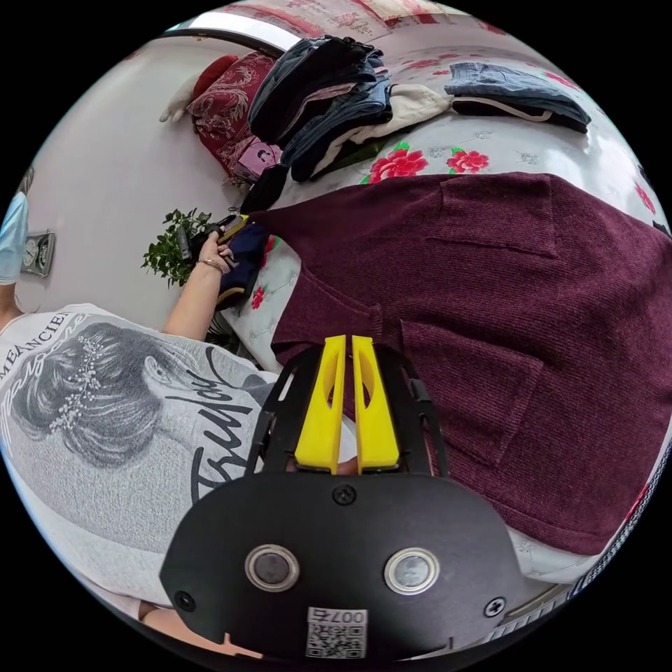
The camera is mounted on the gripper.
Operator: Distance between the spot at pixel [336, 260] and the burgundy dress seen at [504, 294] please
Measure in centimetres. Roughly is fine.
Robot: 35cm
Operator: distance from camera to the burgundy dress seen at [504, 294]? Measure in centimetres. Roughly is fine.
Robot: 21cm
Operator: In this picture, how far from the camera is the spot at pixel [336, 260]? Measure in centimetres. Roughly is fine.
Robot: 44cm
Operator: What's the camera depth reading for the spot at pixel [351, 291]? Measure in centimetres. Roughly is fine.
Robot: 40cm
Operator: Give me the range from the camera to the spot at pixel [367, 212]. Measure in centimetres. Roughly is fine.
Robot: 40cm
